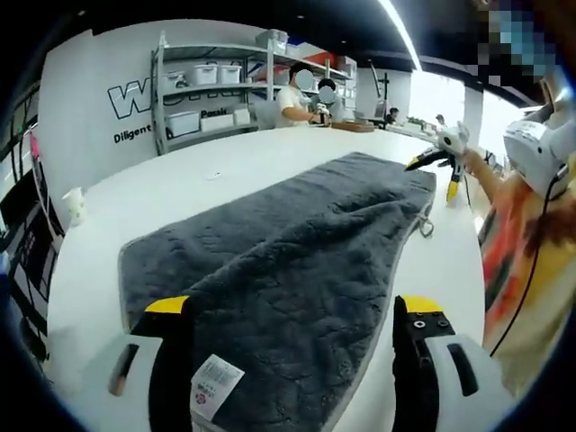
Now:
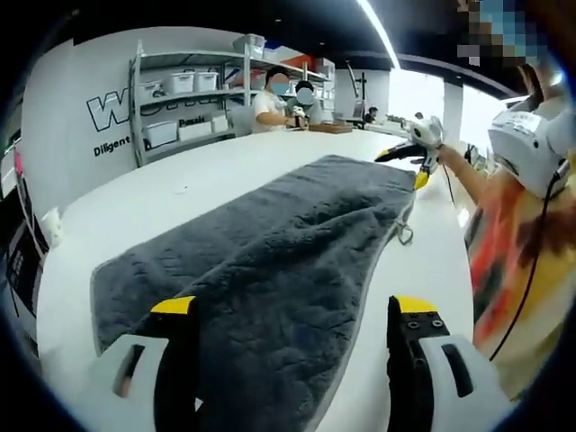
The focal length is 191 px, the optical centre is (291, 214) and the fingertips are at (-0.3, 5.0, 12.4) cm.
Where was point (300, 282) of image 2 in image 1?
[337, 260]
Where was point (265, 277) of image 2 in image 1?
[306, 254]
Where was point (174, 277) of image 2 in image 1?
[214, 254]
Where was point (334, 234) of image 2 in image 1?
[366, 221]
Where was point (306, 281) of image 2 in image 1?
[343, 259]
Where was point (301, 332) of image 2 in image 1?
[341, 304]
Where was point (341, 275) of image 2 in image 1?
[372, 255]
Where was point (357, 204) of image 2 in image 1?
[384, 198]
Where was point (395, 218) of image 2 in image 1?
[418, 212]
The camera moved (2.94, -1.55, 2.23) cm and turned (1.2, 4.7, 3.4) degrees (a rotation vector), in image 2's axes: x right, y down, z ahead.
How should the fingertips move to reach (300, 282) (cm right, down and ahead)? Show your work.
Match in image 1: (337, 260)
Lens distortion: too large to triangulate
Estimated depth ~ 18.7 cm
Right of the camera ~ 0.9 cm
Down from the camera ~ 6.9 cm
Offset = (right, down, depth) - fingertips = (0.9, 6.9, 18.7) - (-0.3, 5.0, 12.4) = (1.2, 1.9, 6.3) cm
Would the fingertips close on that exact spot? no
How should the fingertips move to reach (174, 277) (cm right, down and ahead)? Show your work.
Match in image 1: (214, 254)
Lens distortion: too large to triangulate
Estimated depth ~ 18.2 cm
Right of the camera ~ -13.6 cm
Down from the camera ~ 7.2 cm
Offset = (right, down, depth) - fingertips = (-13.6, 7.2, 18.2) - (-0.3, 5.0, 12.4) = (-13.3, 2.2, 5.8) cm
Would the fingertips close on that exact spot? no
